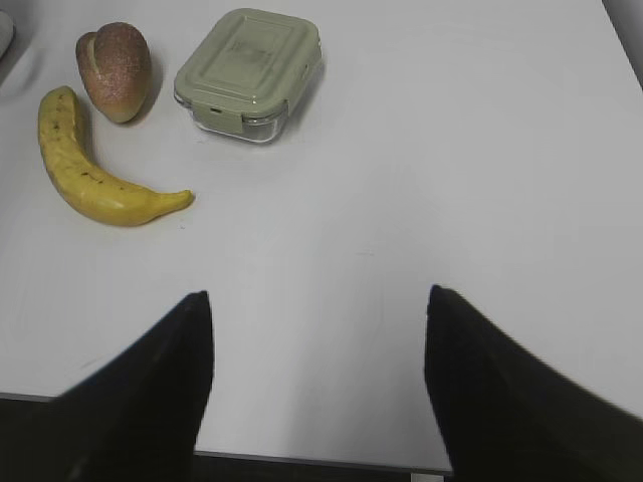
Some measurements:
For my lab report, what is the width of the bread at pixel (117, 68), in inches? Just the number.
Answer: 2.5
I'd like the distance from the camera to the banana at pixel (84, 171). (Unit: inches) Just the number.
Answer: 15.4
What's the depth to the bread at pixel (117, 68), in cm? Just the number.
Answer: 44.1
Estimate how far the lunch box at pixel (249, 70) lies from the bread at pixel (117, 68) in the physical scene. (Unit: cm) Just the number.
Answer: 12.0
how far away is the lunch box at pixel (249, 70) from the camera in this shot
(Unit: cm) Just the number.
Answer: 43.1
